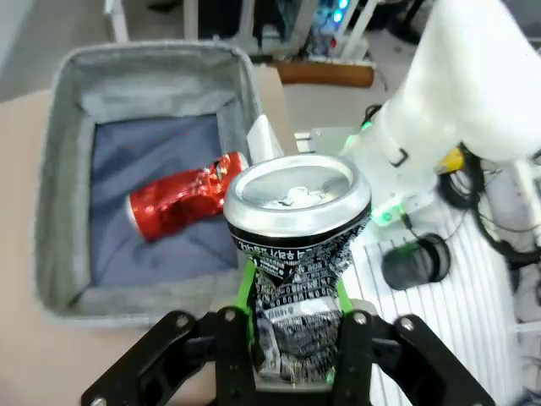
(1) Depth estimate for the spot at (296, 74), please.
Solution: 155.9 cm.
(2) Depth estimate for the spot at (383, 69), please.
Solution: 181.2 cm.
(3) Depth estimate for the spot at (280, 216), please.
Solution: 10.0 cm.
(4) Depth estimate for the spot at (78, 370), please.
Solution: 25.7 cm.
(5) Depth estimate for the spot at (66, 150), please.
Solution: 29.3 cm.
